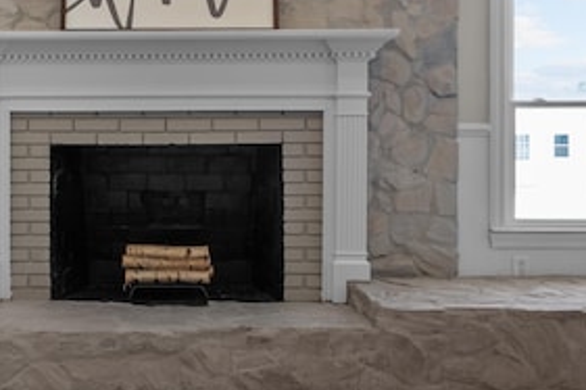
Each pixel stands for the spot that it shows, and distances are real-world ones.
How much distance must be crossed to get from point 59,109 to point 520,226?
101 inches

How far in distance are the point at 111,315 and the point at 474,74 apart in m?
2.35

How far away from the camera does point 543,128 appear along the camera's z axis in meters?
4.56

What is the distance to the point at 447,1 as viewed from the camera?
14.2 feet

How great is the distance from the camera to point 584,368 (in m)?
3.67

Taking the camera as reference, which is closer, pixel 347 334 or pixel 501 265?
pixel 347 334

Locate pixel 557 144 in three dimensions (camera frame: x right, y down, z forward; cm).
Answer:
(143, -28, 458)

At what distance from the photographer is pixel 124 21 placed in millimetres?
3990

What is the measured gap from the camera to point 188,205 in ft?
14.3

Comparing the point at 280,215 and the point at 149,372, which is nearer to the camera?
the point at 149,372

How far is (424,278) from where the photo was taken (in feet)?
14.2

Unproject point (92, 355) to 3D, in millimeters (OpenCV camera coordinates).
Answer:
(-897, 721, 3378)

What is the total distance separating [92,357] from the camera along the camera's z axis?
338cm

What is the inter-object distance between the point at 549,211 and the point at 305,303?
4.90 ft

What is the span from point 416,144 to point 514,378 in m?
1.32

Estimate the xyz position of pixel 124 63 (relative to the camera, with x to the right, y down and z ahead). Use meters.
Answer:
(-0.88, -0.68, 3.92)

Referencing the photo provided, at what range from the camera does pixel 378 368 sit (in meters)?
3.57

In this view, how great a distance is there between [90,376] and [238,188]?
1460 millimetres

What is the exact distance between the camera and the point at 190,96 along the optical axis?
3975mm

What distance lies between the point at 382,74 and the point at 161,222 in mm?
1461
